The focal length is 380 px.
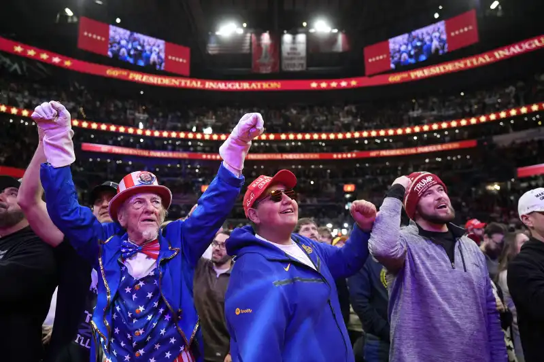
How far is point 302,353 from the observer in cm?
180

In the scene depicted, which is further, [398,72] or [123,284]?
[398,72]

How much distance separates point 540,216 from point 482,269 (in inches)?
24.4

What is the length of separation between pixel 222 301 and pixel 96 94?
2754 cm

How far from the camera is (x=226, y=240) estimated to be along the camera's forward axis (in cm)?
222

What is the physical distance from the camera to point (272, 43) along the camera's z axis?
102ft

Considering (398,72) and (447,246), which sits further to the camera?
(398,72)

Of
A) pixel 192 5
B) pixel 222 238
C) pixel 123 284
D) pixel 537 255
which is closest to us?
pixel 123 284

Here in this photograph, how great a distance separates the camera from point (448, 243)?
2.57 m

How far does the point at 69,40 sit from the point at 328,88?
61.3ft

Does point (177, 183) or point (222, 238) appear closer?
point (222, 238)

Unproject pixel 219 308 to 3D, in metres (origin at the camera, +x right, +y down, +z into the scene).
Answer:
(-0.49, 1.20, 3.55)

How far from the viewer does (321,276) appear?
2037mm

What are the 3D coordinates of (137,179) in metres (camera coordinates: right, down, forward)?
(-0.82, -0.01, 2.30)

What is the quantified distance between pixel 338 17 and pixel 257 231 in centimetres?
3189

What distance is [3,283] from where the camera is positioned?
221cm

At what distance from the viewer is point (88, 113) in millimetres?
24703

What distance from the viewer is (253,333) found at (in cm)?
175

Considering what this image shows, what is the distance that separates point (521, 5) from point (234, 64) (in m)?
20.8

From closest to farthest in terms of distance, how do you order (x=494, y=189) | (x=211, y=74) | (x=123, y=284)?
(x=123, y=284), (x=494, y=189), (x=211, y=74)

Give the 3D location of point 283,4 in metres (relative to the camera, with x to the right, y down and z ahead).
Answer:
(0.90, -14.16, 30.22)

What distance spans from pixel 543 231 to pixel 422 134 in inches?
1008

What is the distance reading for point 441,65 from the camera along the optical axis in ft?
83.0
